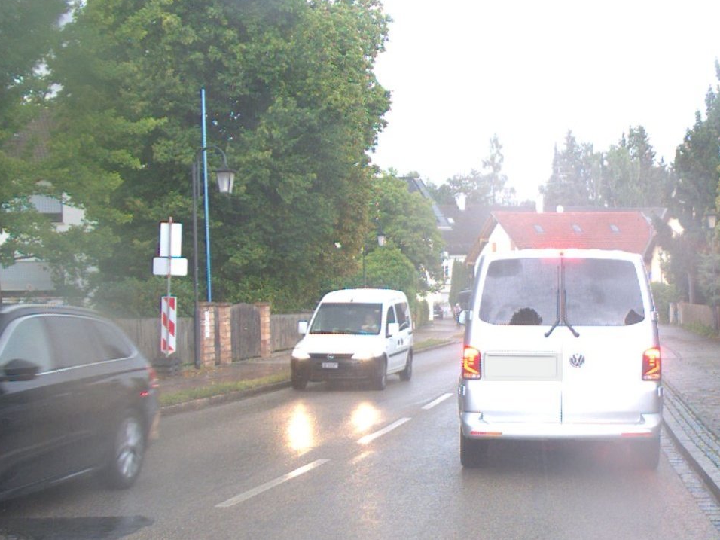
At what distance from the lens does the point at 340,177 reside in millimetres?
36539

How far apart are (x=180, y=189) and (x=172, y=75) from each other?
3.09m

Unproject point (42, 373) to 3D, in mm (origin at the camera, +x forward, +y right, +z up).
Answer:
(8776, -2198, -691)

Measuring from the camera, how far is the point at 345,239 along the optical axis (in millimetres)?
39513

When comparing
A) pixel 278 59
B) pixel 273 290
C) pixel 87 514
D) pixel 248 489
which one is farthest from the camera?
pixel 273 290

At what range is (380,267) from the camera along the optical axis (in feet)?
211

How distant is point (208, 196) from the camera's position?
30.1 metres

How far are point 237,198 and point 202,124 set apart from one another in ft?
15.1

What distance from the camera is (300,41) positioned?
112ft

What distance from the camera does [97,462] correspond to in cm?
946

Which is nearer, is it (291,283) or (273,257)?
(273,257)

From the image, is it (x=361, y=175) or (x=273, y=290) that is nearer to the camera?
(x=273, y=290)

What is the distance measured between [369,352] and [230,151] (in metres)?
11.1

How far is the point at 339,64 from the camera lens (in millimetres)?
38834

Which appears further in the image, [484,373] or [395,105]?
[395,105]

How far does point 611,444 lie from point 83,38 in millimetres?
14897

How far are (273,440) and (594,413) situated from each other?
15.3ft

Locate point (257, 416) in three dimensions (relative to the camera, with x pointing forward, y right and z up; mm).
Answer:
(16930, -1391, -1915)

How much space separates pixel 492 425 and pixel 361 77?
101 ft

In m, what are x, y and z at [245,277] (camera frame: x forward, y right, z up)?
(33.46, -3.07, -0.20)

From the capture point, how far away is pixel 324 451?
41.5ft

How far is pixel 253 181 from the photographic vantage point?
32.2 meters

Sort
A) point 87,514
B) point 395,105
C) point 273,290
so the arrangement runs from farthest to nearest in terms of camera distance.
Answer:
1. point 395,105
2. point 273,290
3. point 87,514
